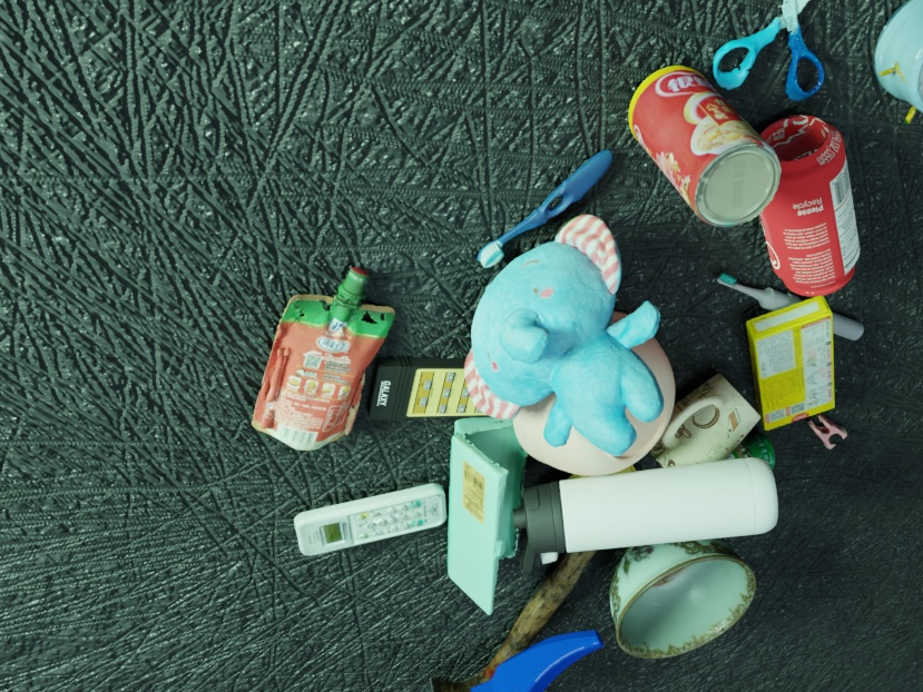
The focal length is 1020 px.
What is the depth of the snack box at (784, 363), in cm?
97.6
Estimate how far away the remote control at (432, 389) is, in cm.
86.3
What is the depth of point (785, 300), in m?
0.933
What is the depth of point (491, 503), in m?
0.897
